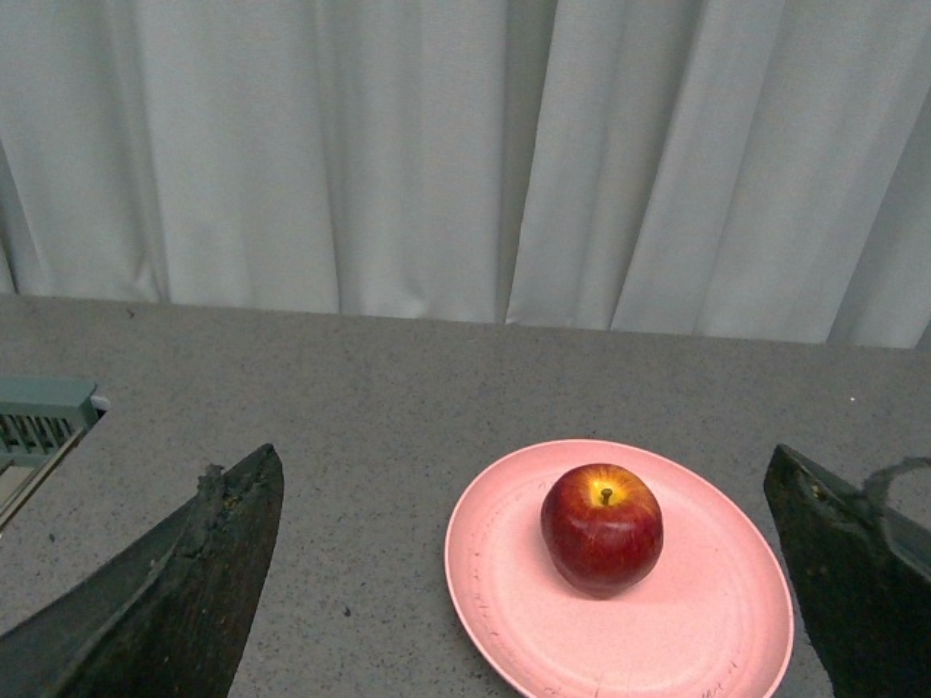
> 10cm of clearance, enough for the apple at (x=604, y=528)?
Yes
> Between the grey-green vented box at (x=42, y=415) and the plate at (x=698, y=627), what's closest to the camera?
The plate
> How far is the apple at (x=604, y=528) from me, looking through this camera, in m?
0.353m
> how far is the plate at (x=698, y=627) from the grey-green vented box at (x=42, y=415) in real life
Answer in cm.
58.5cm
